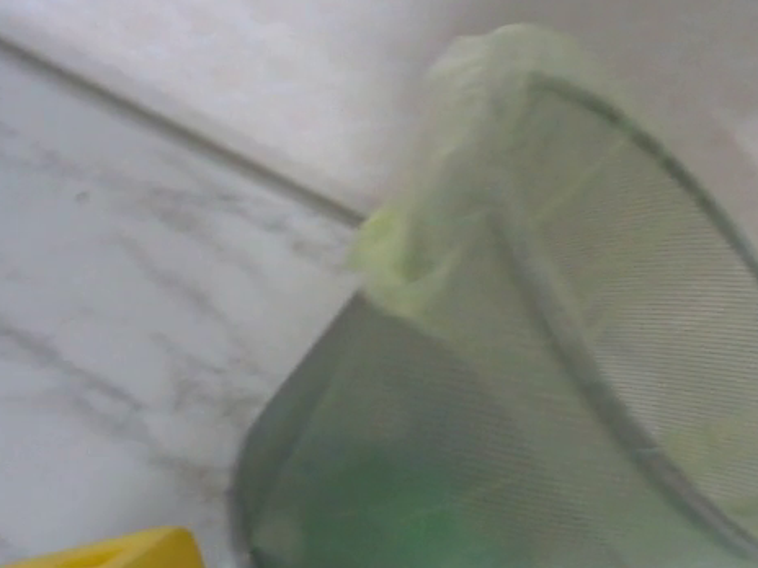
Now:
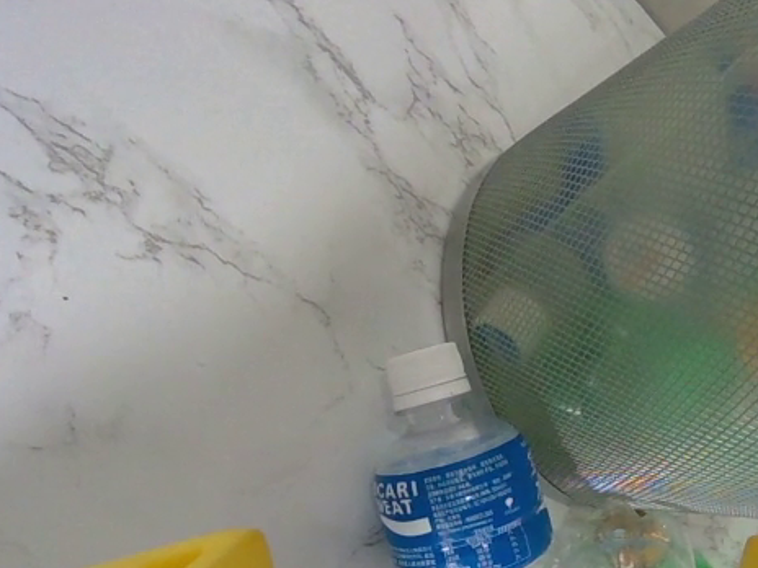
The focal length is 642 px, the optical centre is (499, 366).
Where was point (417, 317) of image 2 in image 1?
[214, 564]
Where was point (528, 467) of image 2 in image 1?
out of view
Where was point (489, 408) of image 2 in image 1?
out of view
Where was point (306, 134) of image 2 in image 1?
[87, 456]
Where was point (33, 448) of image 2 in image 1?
out of view
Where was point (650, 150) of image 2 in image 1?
[322, 414]
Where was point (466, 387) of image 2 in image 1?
out of view
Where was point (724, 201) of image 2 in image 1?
[358, 448]
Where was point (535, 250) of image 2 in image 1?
[278, 494]
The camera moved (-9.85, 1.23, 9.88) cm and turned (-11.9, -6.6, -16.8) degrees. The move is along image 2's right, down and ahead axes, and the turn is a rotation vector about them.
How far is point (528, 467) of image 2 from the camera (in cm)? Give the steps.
Match in image 1: out of view, so can't triangulate
Depth ≈ 25.0 cm
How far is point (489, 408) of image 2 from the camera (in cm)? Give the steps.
Match in image 1: out of view, so can't triangulate
Depth ≈ 29.9 cm
